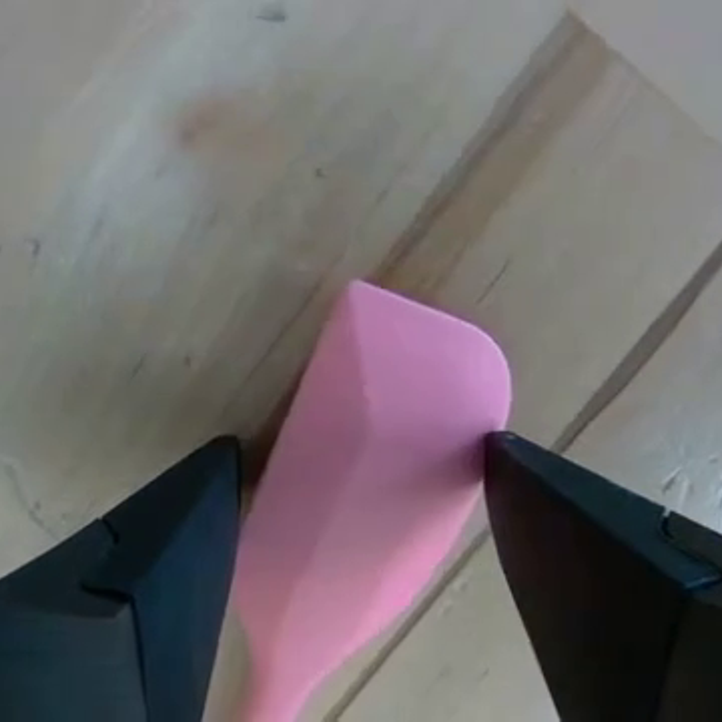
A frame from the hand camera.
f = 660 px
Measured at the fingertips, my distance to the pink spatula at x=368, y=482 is 20 mm.
